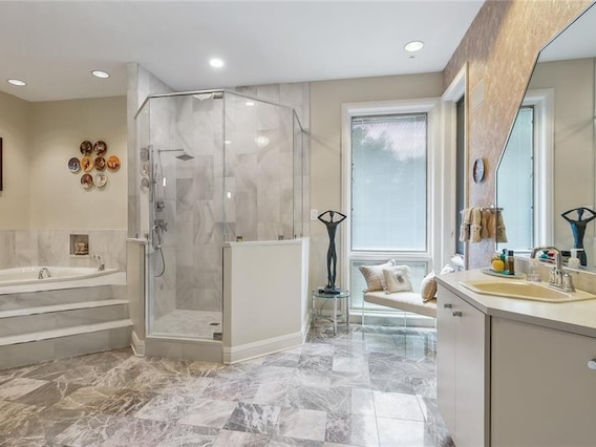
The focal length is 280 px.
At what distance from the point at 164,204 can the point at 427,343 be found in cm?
304

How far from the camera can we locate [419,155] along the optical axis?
3.40 m

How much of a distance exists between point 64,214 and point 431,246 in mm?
4829

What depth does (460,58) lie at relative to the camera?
2.73 metres

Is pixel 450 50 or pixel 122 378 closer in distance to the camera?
pixel 122 378

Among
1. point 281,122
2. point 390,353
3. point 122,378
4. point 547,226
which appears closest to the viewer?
point 547,226

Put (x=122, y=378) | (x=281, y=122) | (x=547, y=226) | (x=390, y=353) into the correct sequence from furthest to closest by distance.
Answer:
(x=281, y=122), (x=390, y=353), (x=122, y=378), (x=547, y=226)

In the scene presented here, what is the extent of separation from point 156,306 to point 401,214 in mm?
2866

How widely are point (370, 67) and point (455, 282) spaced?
2581 mm

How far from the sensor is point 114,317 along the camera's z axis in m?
2.80

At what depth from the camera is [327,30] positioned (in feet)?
8.14

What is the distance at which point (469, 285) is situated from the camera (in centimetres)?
141

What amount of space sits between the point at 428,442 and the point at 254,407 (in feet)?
3.36

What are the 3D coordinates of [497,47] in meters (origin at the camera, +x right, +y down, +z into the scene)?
(1.41, -1.24, 2.05)

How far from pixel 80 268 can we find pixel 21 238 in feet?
2.93

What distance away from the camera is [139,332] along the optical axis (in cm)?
261

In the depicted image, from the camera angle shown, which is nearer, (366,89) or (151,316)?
(151,316)

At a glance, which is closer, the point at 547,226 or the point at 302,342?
the point at 547,226

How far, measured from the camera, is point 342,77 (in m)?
3.33

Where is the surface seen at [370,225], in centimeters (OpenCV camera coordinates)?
(89, 2, 349)

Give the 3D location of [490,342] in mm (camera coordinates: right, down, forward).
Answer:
(719, 446, 1084)

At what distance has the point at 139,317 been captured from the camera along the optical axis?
104 inches

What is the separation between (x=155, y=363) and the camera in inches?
94.1
